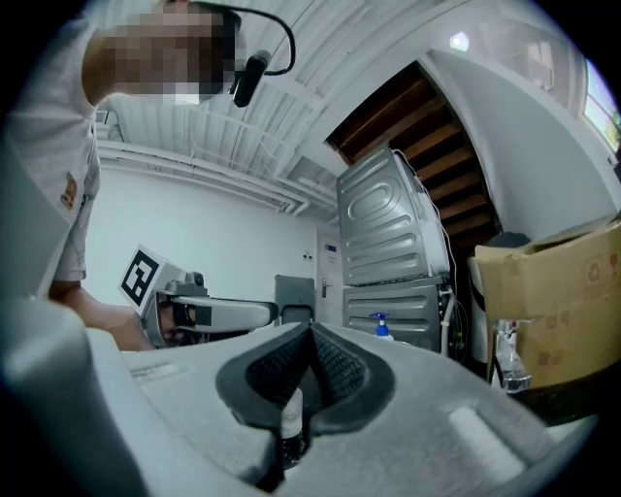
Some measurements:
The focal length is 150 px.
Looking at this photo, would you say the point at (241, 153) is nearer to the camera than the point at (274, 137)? no
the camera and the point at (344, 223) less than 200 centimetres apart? yes
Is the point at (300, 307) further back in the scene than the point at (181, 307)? yes
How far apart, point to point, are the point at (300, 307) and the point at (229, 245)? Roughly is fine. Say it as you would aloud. one hundred thirty-four centimetres
